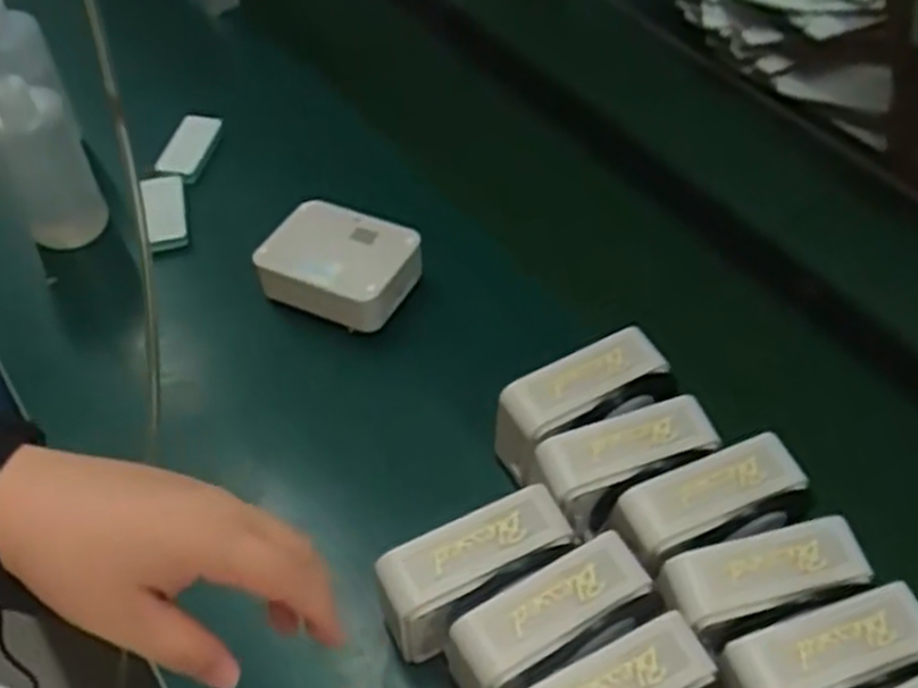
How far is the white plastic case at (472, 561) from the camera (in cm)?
59.2
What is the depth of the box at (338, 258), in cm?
78.7
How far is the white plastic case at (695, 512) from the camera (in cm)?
59.1
